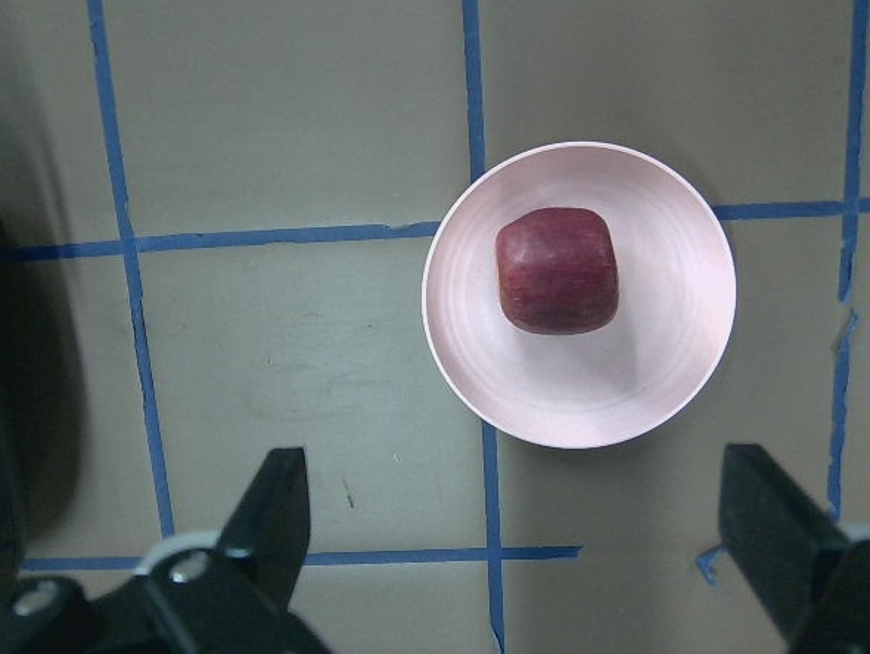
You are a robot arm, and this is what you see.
fingers to the apple forward along the gripper's pointing direction: 22.3 centimeters.
lateral correction for the apple: Right.
